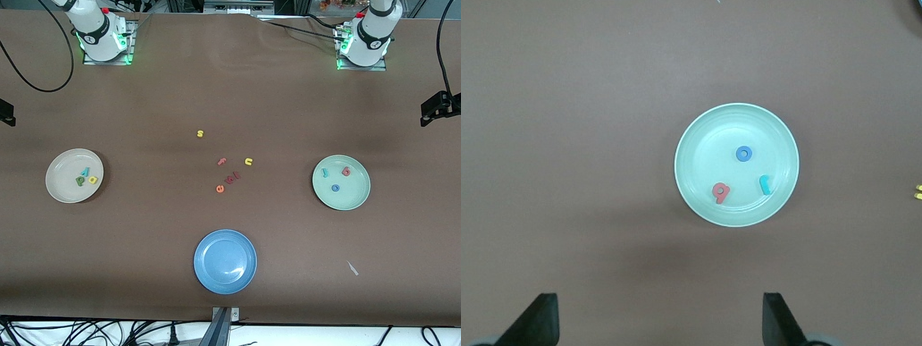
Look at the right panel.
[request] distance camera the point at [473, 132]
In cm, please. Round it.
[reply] 55 cm
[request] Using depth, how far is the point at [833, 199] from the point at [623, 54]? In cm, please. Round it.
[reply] 42 cm
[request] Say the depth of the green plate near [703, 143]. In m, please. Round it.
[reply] 0.56 m
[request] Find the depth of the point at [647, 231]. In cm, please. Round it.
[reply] 58 cm
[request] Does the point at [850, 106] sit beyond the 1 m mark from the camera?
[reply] no
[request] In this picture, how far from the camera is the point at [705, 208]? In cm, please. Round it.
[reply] 56 cm
